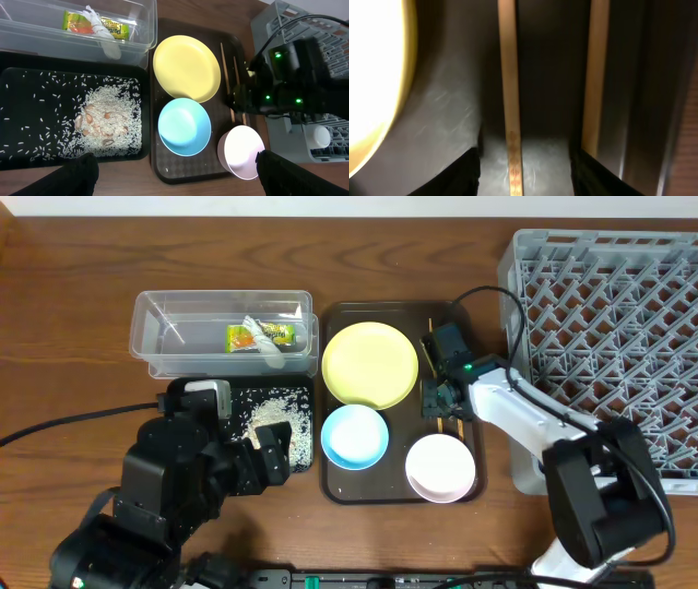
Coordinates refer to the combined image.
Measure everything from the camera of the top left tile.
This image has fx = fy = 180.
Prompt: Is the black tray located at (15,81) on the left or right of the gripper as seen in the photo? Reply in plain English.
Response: Relative to the gripper, the black tray located at (15,81) is on the left.

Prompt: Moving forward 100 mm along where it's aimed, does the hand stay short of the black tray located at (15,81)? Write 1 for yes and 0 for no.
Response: 1

